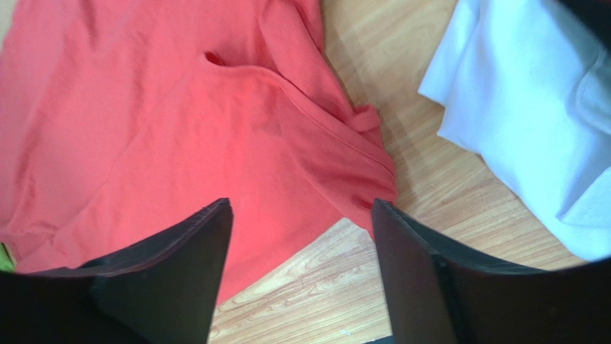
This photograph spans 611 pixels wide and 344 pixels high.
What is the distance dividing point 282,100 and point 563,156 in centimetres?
16.3

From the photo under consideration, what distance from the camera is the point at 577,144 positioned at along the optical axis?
0.446 ft

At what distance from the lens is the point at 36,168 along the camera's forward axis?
422 mm

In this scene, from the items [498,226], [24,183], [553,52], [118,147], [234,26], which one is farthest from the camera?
[24,183]

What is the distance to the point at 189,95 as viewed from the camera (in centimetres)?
28.2

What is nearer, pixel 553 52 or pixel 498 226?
pixel 553 52

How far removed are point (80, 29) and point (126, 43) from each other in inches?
3.00

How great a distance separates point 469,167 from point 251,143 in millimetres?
165

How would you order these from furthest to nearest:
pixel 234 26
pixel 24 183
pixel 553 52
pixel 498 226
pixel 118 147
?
1. pixel 24 183
2. pixel 118 147
3. pixel 234 26
4. pixel 498 226
5. pixel 553 52

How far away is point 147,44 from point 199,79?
0.073 metres

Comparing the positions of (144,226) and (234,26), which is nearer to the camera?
(234,26)

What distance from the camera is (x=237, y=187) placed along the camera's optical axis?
0.905ft

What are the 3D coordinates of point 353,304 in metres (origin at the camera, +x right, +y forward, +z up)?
(0.042, 0.246, -0.107)

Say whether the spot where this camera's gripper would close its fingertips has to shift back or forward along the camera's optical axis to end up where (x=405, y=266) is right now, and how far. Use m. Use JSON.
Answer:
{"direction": "back", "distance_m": 0.050}

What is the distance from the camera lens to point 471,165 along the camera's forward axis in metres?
0.193

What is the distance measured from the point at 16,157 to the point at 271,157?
428mm

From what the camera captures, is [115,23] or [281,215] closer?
[281,215]

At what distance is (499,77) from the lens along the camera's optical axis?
0.144 meters

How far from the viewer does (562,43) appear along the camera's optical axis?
0.129m

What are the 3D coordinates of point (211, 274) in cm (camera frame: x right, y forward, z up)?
(-3.5, 11.8, -4.0)

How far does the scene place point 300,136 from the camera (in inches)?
8.12

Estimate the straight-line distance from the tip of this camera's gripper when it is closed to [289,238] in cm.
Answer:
12.0

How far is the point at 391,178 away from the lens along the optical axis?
200mm

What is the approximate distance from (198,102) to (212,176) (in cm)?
6.9

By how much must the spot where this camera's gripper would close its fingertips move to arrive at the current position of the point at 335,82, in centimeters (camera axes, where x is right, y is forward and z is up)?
(2.3, 5.5, 7.6)

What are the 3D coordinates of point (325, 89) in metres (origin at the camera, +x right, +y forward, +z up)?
(0.016, 0.205, 0.054)

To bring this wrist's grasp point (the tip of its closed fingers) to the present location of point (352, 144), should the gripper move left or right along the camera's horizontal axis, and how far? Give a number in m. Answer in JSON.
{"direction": "right", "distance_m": 0.033}
